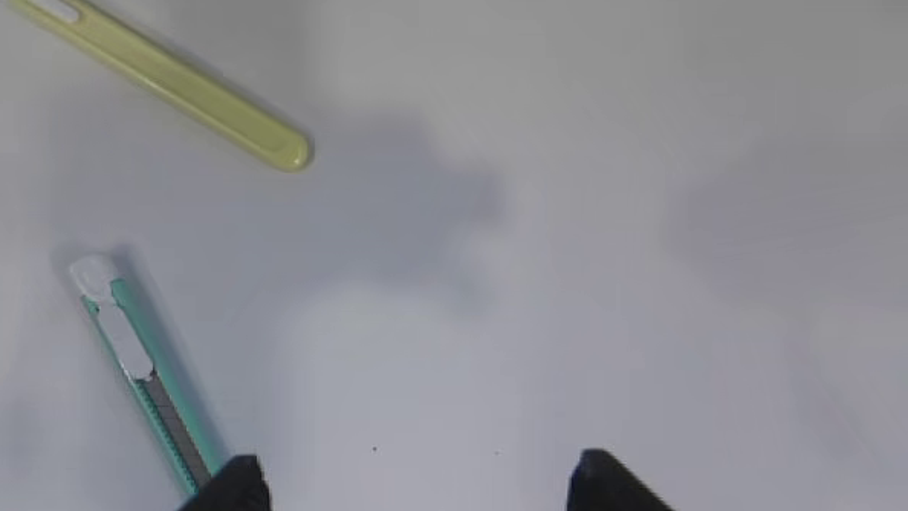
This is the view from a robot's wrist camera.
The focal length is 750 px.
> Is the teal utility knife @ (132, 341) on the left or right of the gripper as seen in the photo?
left
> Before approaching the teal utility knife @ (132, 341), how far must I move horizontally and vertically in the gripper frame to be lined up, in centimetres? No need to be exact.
left: 10 centimetres; down: 5 centimetres
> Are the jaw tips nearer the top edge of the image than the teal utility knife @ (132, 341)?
no
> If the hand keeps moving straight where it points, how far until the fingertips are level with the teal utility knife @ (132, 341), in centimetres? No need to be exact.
14 centimetres
